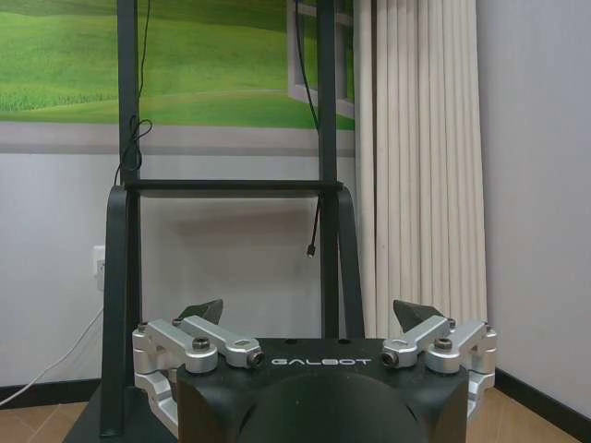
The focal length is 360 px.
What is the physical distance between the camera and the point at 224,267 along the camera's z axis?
1086 mm

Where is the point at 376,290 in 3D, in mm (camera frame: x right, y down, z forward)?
(236, 183, 1011)

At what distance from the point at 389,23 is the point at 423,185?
1.531 ft

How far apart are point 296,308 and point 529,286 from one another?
64.6 centimetres

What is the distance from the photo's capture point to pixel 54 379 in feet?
3.313

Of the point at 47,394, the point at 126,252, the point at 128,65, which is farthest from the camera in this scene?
the point at 47,394

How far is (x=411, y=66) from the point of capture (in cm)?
102.1

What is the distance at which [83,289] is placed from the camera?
1017 mm

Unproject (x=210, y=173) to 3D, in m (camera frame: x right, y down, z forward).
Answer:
(-0.242, -0.154, 1.072)

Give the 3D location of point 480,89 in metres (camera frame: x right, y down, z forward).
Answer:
(0.575, -0.415, 1.092)

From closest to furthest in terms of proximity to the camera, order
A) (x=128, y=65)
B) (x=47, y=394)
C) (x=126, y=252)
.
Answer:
(x=126, y=252) → (x=128, y=65) → (x=47, y=394)

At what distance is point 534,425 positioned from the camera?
88.5 centimetres

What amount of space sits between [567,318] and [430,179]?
472 mm

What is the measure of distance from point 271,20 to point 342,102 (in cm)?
32.8

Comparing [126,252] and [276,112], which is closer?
[126,252]

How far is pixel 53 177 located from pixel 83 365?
0.539m

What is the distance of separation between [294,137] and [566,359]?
0.914 metres

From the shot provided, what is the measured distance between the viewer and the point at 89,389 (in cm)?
102.1

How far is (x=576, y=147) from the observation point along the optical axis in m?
0.815

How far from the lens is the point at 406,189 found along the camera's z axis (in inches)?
40.02

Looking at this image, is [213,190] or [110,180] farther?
[110,180]

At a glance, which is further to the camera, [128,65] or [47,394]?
[47,394]

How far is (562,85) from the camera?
2.765 ft
